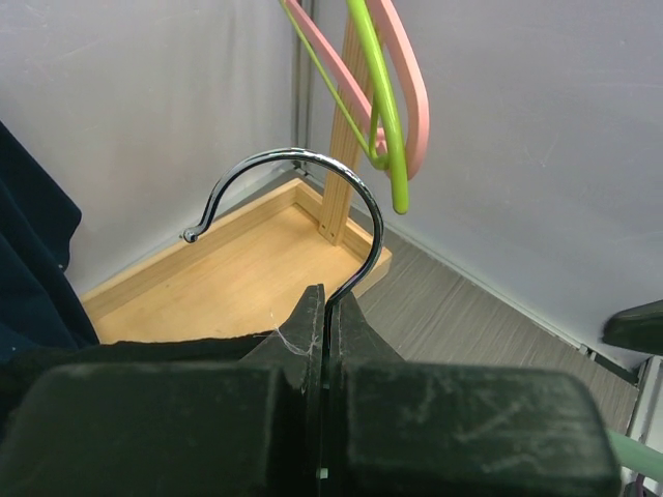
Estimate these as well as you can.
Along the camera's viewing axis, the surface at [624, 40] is 434 mm out.
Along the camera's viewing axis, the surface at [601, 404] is 32 mm out.
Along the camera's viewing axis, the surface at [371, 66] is 240 mm out.
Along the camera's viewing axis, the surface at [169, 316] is 597 mm out.
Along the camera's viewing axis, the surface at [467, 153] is 628 mm out.
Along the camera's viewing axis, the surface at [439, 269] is 703 mm out.
